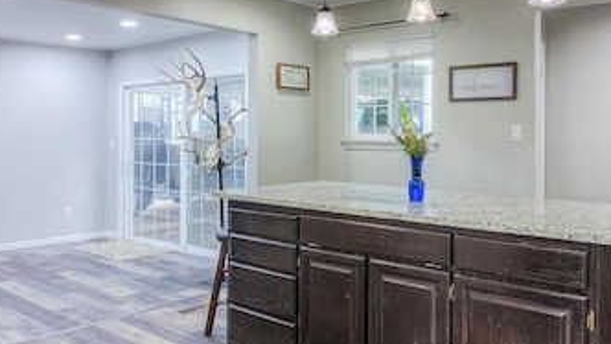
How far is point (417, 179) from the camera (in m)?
2.992
